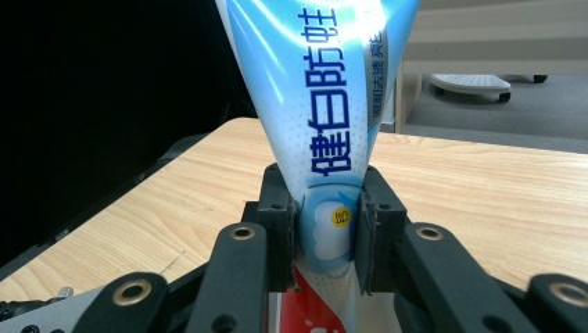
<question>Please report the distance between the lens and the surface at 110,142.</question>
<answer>approximately 4.3 feet</answer>
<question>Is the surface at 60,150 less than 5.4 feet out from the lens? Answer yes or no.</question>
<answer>yes</answer>
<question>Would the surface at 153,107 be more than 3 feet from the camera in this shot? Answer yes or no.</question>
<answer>yes</answer>
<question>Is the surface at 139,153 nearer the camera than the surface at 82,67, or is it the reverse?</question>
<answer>the surface at 82,67</answer>
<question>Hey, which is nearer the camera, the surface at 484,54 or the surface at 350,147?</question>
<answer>the surface at 350,147</answer>
